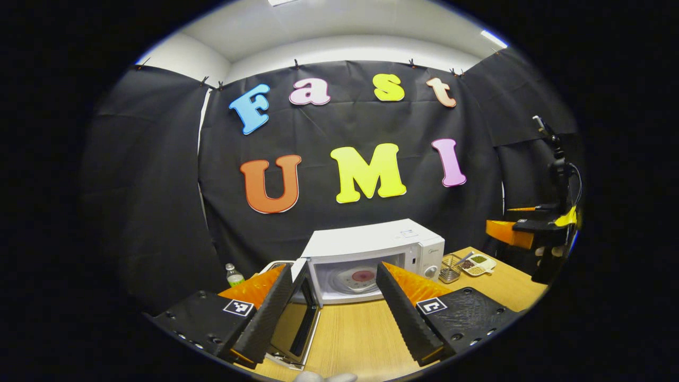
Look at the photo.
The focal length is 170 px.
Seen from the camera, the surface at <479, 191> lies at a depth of 0.735 metres.
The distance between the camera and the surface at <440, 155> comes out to 0.740 metres.
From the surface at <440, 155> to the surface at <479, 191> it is 0.362 metres.
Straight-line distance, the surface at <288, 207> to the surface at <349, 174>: 0.323 metres.
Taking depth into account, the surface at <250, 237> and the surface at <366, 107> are 0.926 metres apart.
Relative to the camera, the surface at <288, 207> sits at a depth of 0.736 metres.
